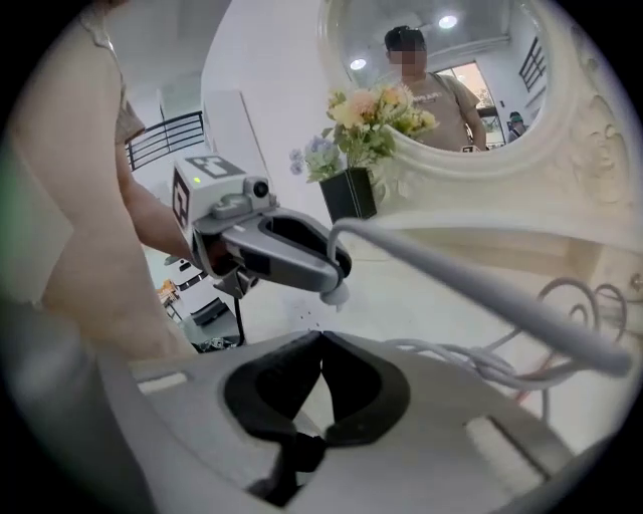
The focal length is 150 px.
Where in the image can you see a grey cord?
[472, 286]

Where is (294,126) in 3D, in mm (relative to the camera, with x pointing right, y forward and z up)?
(-111, 498, 521)

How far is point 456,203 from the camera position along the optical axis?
0.25 metres

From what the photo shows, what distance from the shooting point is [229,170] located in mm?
138

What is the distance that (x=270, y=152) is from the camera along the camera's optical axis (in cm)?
74.8

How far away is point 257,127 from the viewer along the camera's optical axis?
729mm

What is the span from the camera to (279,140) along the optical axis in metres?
0.62

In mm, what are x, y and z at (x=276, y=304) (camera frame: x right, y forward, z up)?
(-103, 327, -110)

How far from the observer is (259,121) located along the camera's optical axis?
675 mm

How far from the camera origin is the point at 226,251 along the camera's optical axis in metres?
0.14

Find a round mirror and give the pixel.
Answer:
(472,91)

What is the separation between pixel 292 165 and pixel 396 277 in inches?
18.02

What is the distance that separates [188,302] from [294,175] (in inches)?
79.21

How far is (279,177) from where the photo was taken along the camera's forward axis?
808 mm

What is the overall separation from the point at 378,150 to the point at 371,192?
0.12 m

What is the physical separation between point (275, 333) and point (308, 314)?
67mm

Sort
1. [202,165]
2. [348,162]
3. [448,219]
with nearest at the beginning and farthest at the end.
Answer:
[202,165] < [448,219] < [348,162]

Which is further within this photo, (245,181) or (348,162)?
(348,162)

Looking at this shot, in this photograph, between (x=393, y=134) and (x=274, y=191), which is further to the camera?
(x=274, y=191)
